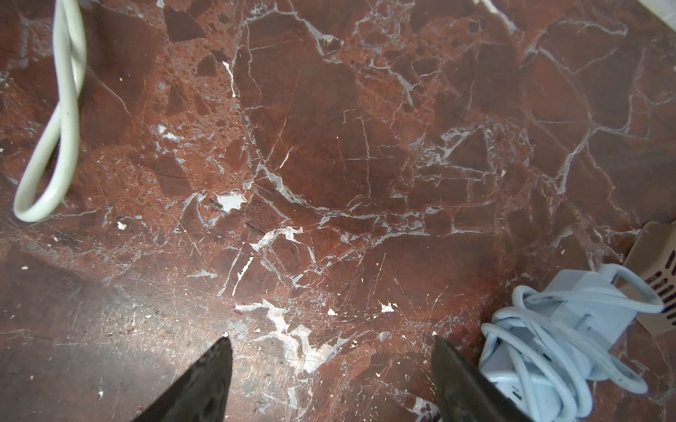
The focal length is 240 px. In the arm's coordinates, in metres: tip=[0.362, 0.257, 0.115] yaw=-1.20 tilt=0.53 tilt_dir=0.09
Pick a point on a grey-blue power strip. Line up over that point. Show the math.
Grey-blue power strip: pixel (548, 329)
Where the gripper would land: (311, 283)
Error right in the image ≈ 0.182 m
Error up in the image ≈ -0.029 m
Image right, in the arm's axes = (cos(yaw), sin(yaw)) = (cos(-1.20), sin(-1.20)) = (0.362, -0.932)
Image up, in the arm's axes = (-sin(yaw), cos(yaw)) = (0.932, 0.362)
Move = error right × image right + error up × image up = 0.182 × (0.362, -0.932) + (-0.029) × (0.932, 0.362) = (0.039, -0.180) m
New position = tip + move = (0.362, 0.257) + (0.039, -0.180) = (0.401, 0.077) m
Length of the move = √(0.039² + (-0.180)²) = 0.184 m
Already lined up (within 0.02 m)? 0.184 ≥ 0.02, so no
